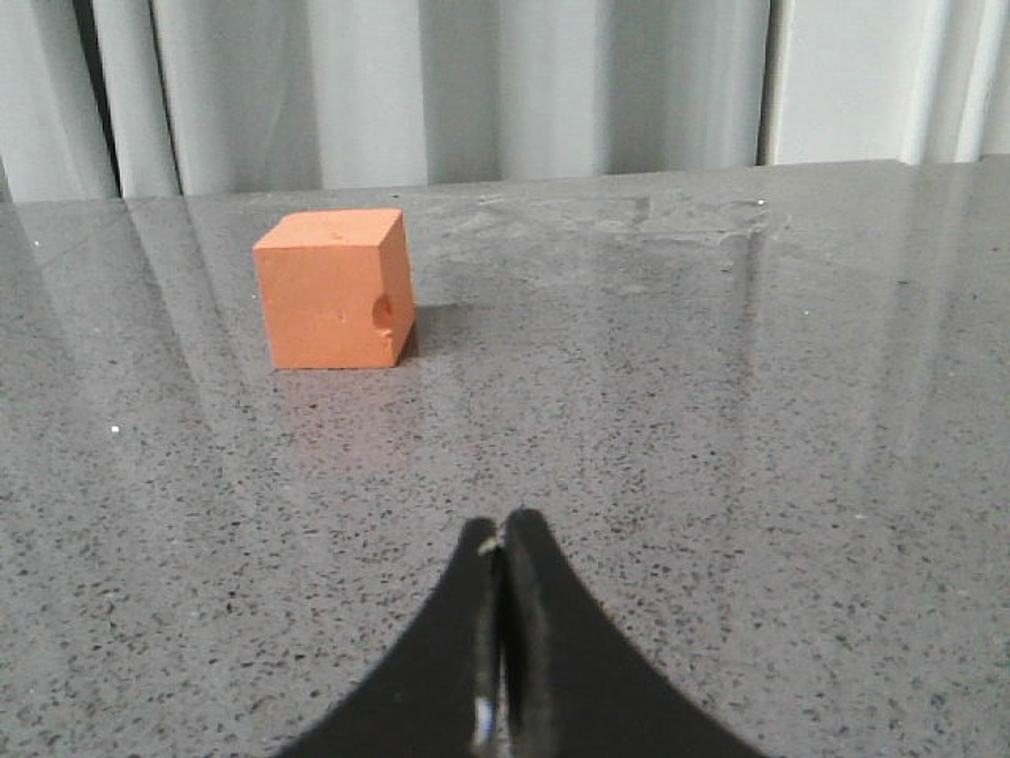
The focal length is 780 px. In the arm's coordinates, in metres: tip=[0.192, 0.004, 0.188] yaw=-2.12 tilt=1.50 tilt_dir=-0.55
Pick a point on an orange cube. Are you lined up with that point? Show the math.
Orange cube: at (335, 288)
Going straight down, the gripper lands: below the picture
Error right in the picture: about -0.082 m
Error up in the picture: about 0.247 m
Picture right, in the arm's axes = (cos(yaw), sin(yaw)) = (cos(-2.12), sin(-2.12)) = (-0.522, -0.853)
Picture up, in the arm's axes = (-sin(yaw), cos(yaw)) = (0.853, -0.522)
Move = error right * picture right + error up * picture up = -0.082 * (-0.522, -0.853) + 0.247 * (0.853, -0.522) = (0.253, -0.059) m
Goal = tip + move = (0.192, 0.004) + (0.253, -0.059) = (0.445, -0.055) m
Length of the move = sqrt(0.253^2 + (-0.059)^2) = 0.260 m
Lined up (within 0.02 m)? 0.260 >= 0.02, so no
